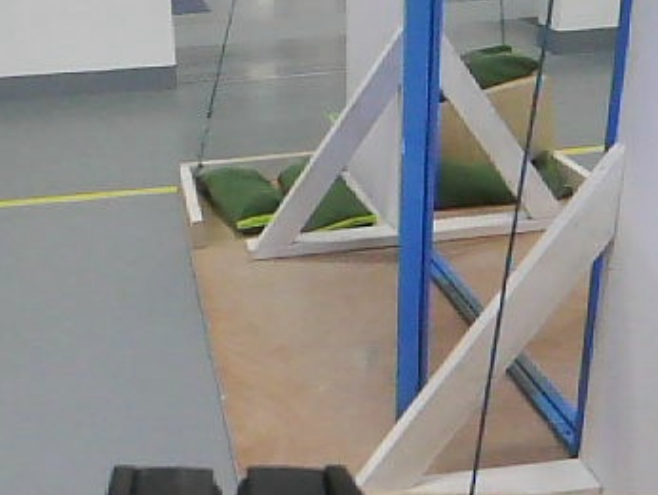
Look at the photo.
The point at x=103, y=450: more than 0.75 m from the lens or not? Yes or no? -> Yes.
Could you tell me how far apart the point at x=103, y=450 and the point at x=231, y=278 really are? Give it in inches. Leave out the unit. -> 30.4
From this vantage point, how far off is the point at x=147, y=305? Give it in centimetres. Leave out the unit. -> 236.7
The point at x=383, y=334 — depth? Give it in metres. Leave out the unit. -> 2.168
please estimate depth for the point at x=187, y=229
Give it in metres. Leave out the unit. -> 2.800
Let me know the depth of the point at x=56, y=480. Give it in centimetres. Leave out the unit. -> 168.9
